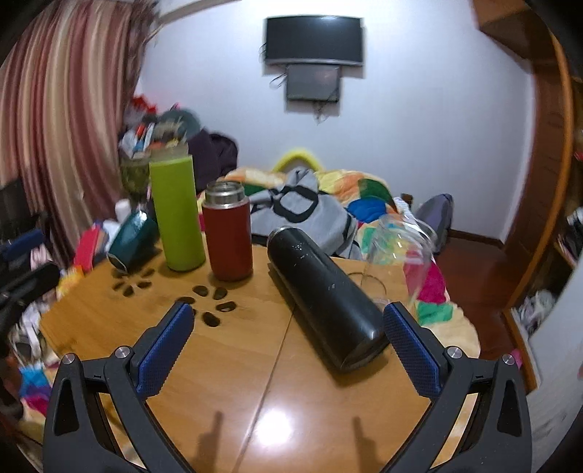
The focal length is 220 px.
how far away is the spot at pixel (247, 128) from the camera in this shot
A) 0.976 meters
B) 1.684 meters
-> B
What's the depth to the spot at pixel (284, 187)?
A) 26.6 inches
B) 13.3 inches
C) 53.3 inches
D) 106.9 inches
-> A
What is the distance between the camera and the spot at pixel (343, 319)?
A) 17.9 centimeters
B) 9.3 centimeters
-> A
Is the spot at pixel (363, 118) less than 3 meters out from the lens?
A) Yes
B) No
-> A
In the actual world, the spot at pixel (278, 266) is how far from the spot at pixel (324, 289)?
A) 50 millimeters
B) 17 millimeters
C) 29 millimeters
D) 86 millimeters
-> D
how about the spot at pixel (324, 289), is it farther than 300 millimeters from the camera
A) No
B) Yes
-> A
